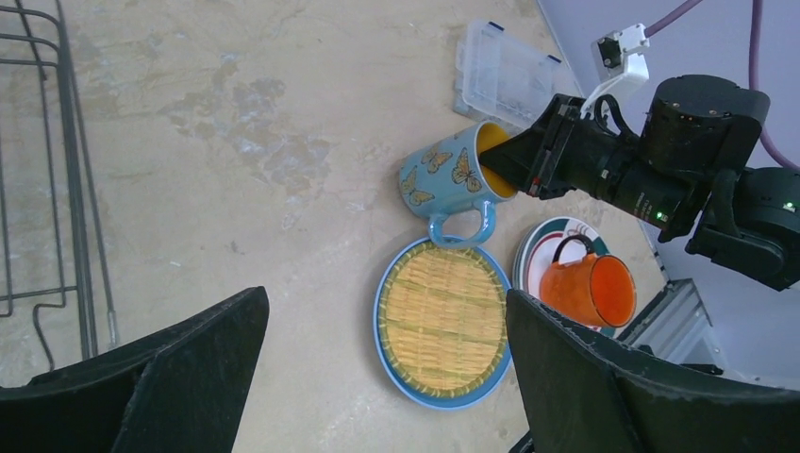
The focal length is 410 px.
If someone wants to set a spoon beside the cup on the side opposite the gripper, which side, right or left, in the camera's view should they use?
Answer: right
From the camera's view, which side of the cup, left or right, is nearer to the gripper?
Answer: left
